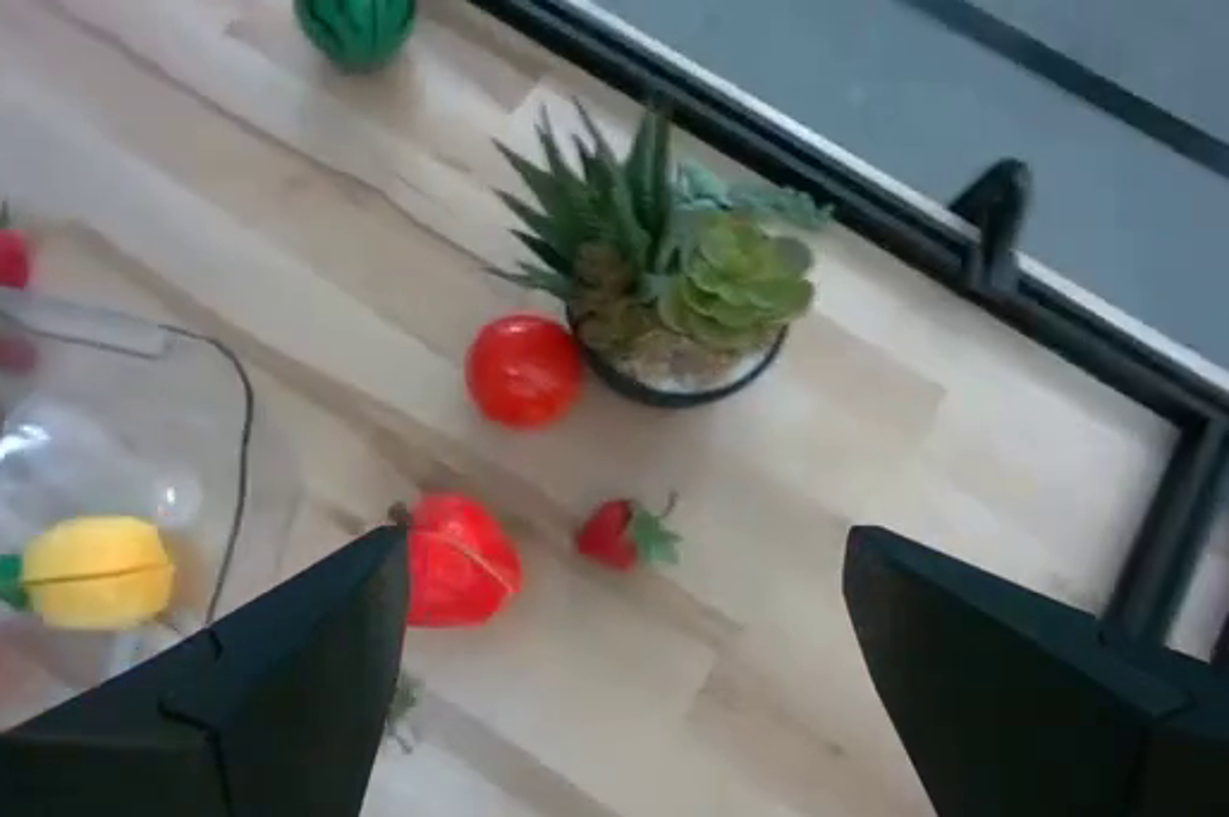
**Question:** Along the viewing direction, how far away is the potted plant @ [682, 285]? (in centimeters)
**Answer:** I'd estimate 33.1 centimeters.

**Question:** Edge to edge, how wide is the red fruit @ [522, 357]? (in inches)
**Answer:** Something like 2.1 inches.

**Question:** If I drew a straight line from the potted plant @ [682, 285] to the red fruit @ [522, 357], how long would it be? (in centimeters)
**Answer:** About 7.8 centimeters.

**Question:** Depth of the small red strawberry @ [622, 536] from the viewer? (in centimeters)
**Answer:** Roughly 35.3 centimeters from the viewpoint.

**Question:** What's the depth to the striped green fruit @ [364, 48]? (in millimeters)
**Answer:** Its depth is about 399 millimeters.

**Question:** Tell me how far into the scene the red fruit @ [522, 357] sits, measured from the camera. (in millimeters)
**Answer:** Somewhere near 354 millimeters.

